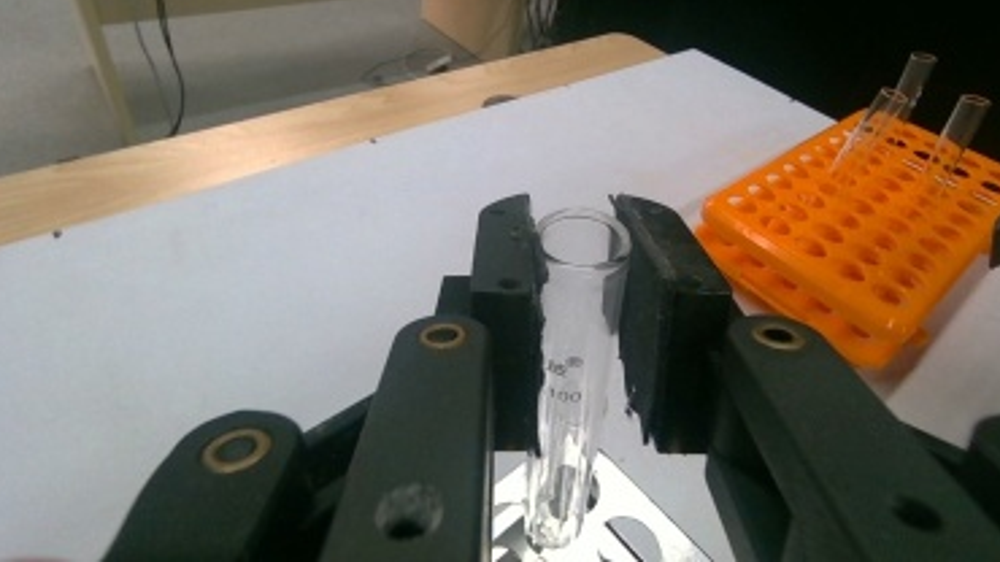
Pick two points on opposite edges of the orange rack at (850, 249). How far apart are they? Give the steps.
Real size ~ 12.2 cm
Opposite edges: (777, 159), (952, 281)
Size in the image = sqrt((952 - 777)**2 + (281 - 159)**2) = 213 px
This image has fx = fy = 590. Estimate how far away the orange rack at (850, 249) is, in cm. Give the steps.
Depth = focal length * real size / size in the image = 590 * 12.2 / 213 = 33.8 cm
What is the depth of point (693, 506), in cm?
25.4
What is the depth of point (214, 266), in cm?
32.5
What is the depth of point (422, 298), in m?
0.33
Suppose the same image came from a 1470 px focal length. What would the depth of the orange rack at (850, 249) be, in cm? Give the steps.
Depth = focal length * real size / size in the image = 1470 * 12.2 / 213 = 84.2 cm
